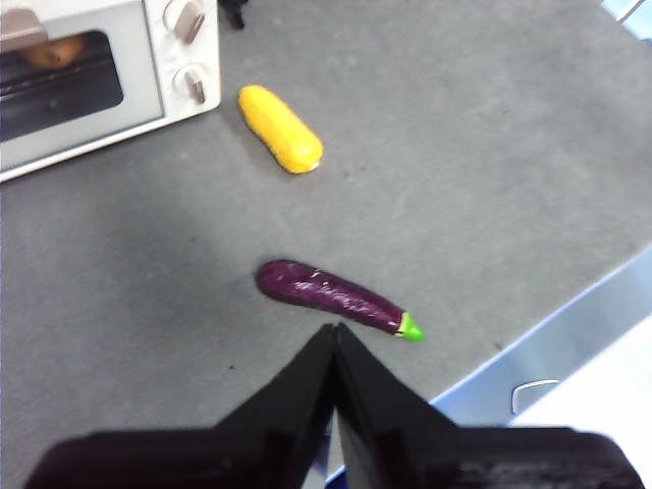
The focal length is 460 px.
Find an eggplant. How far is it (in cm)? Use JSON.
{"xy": [292, 282], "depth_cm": 43.2}
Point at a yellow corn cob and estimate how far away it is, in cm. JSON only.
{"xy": [295, 147], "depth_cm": 50.1}
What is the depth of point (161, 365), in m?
0.41
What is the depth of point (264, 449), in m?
0.06
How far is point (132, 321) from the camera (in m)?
0.42
